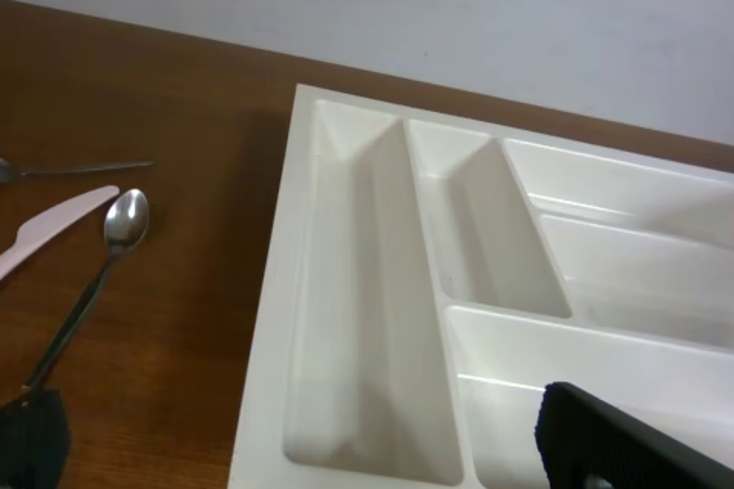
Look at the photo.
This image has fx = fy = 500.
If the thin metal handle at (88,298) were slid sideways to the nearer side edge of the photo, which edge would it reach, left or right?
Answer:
left
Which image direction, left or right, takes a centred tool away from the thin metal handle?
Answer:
right
